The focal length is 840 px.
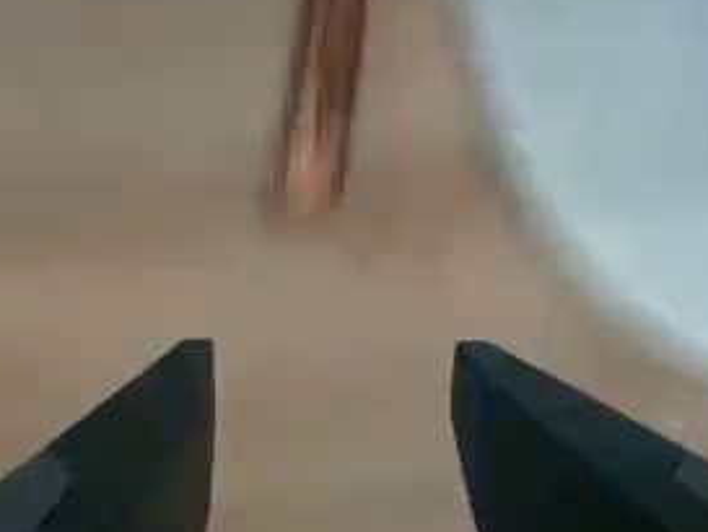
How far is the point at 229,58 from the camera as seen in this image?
14.2 cm

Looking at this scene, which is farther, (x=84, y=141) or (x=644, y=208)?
(x=644, y=208)

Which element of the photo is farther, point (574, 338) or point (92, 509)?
point (574, 338)

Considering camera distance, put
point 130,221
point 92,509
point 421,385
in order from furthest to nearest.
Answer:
point 421,385 > point 130,221 > point 92,509

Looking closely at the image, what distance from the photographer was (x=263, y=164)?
0.158 metres

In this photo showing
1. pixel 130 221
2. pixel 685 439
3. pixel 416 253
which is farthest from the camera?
pixel 685 439

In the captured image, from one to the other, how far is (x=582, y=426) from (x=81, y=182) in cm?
10.3

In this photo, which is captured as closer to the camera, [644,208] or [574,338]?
[644,208]

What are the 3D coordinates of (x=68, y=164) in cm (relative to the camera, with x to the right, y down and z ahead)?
(-5.2, -1.8, 14.7)

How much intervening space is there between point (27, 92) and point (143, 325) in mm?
60

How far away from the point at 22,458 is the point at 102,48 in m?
0.108

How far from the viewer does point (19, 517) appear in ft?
0.195

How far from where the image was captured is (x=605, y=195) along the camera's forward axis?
185 mm

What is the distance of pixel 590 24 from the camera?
154 mm

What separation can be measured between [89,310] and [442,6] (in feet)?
0.301

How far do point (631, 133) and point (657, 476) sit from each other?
0.372ft

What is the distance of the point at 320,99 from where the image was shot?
0.152 m

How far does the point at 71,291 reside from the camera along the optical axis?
0.545ft

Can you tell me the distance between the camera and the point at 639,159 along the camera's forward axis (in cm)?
17.9

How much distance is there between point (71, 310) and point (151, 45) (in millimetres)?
62

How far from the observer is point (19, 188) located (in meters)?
0.147

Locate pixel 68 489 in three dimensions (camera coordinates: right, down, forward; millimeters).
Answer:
(-23, 18, 65)

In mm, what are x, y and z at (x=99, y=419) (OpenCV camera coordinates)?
(-24, 15, 78)
